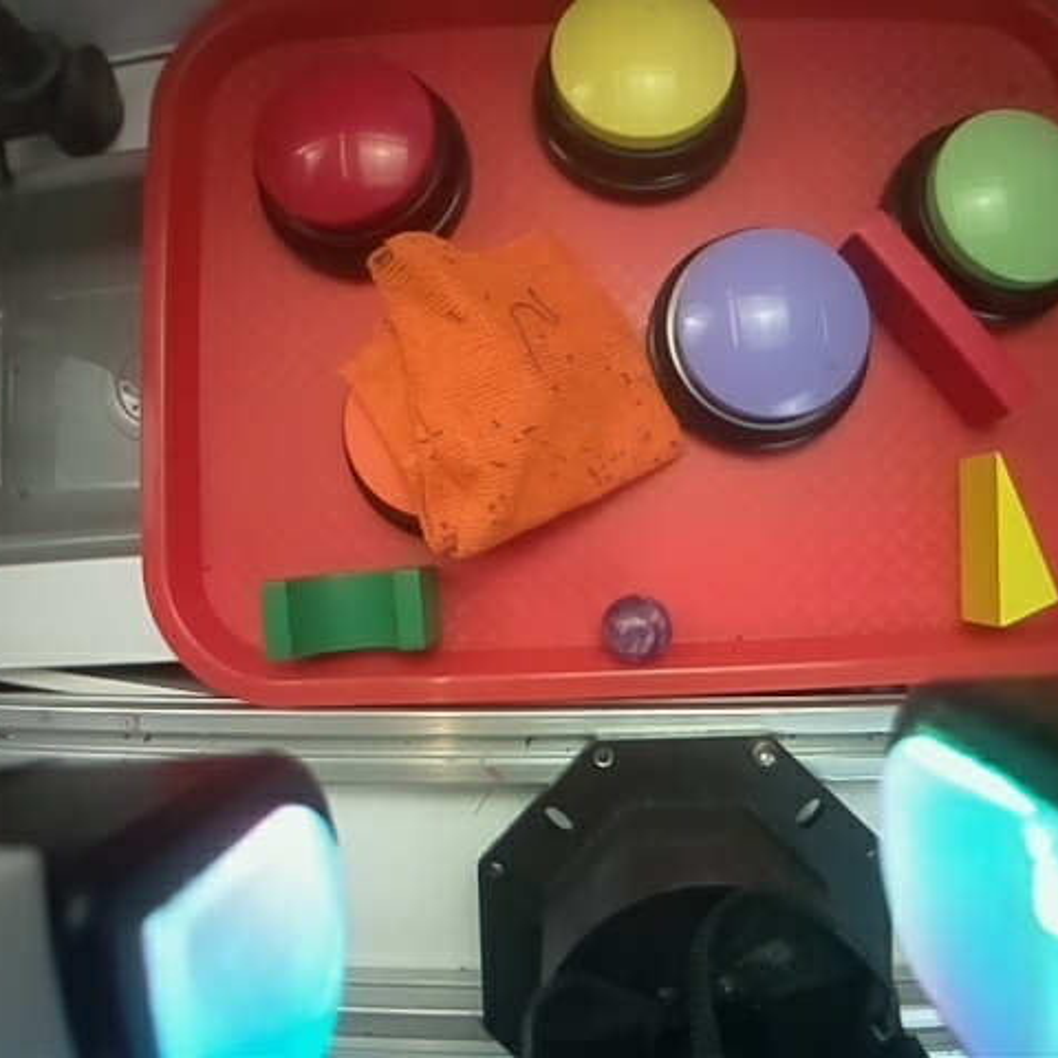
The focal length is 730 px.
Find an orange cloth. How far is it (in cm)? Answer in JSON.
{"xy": [512, 389], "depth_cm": 24.0}
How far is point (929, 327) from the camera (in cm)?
27.2
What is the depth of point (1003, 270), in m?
0.264
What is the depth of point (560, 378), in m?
0.250
